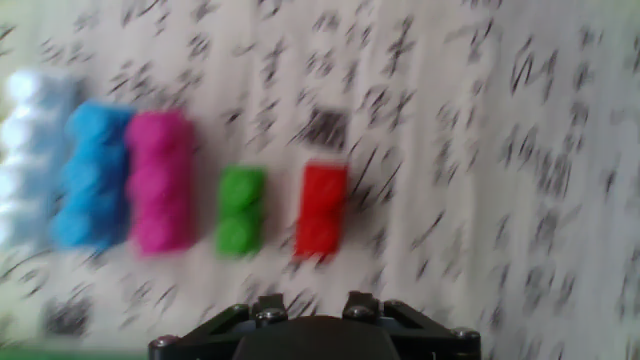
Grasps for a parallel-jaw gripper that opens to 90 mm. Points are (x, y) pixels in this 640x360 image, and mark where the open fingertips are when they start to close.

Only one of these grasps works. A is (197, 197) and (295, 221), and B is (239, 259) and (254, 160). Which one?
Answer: B

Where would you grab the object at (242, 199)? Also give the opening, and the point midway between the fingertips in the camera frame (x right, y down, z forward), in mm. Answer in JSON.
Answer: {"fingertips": [[225, 262], [256, 156]], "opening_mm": 81, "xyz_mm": [-61, 25, 336]}

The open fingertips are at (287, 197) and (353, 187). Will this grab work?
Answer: Yes

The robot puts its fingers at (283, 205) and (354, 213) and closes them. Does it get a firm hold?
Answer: Yes

